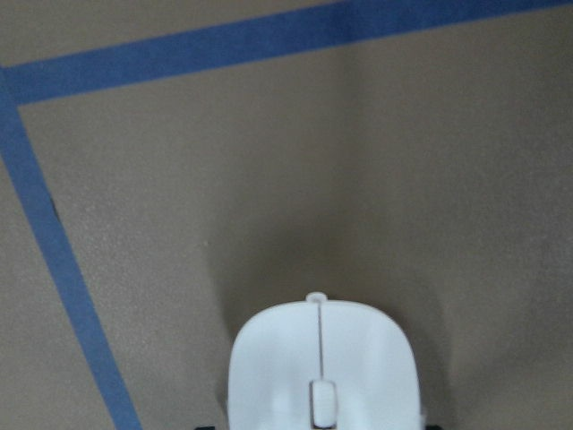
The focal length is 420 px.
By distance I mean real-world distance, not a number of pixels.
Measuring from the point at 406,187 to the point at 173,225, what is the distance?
7.3 centimetres

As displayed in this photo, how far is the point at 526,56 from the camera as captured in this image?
110 millimetres

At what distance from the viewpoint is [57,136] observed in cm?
12.1

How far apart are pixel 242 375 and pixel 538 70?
12.4 cm

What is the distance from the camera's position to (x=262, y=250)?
0.441ft

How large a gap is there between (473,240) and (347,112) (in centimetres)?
5.7

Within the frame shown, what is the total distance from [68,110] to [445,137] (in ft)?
0.35

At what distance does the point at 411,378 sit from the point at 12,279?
136mm

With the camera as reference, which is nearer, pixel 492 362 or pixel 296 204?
pixel 296 204

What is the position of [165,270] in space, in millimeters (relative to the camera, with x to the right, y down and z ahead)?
(-40, 18, 137)

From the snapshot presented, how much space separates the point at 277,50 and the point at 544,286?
113mm

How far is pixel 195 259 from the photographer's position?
0.14m

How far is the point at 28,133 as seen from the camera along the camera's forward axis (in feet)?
0.40

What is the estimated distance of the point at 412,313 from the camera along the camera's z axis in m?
0.14

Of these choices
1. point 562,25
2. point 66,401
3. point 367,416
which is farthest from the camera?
point 66,401

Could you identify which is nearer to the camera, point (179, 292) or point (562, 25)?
point (562, 25)

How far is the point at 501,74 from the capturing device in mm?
112

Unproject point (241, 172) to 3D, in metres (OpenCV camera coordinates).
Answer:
(-0.013, -0.013, 0.124)

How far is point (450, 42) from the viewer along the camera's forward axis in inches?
4.29

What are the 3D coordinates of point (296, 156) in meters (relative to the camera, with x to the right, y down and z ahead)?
(0.003, -0.018, 0.122)

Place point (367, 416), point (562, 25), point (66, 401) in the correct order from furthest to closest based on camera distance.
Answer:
point (66, 401) → point (367, 416) → point (562, 25)

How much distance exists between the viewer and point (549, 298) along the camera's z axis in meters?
0.14

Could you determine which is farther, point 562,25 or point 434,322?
point 434,322
